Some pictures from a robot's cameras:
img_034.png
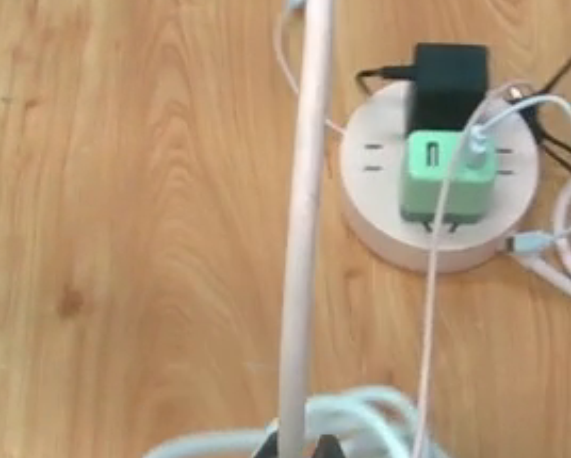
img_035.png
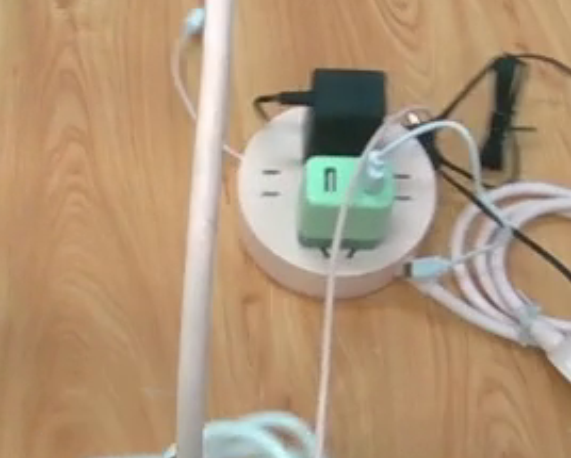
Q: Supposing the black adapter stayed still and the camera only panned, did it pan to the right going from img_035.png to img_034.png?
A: no
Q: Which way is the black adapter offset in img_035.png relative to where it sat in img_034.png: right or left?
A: left
